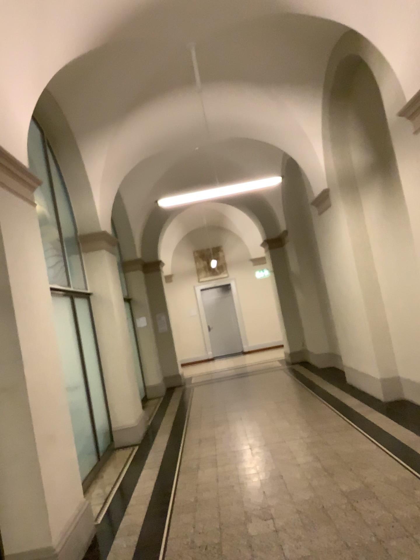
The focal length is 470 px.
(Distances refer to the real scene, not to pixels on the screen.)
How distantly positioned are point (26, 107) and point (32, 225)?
3.32 ft

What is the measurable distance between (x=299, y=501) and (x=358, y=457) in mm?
931

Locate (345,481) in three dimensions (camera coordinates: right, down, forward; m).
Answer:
(1.13, 1.71, 3.87)

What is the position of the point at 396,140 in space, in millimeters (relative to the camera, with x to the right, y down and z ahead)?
(1784, -1277, 4477)

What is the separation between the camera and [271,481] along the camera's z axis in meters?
4.16

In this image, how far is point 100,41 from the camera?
4957 mm

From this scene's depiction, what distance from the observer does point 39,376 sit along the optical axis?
11.2 feet

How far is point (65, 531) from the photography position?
3.28m

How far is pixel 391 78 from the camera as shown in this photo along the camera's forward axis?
13.9 feet

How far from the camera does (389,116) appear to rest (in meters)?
4.45

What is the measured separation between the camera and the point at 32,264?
345 centimetres

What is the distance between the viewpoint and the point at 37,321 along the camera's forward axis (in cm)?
344

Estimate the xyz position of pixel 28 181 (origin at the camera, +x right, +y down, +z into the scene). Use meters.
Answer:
(-1.41, -0.72, 3.66)

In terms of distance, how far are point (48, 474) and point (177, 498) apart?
142 centimetres

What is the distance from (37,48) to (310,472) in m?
4.30

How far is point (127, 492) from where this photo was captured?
14.9 ft
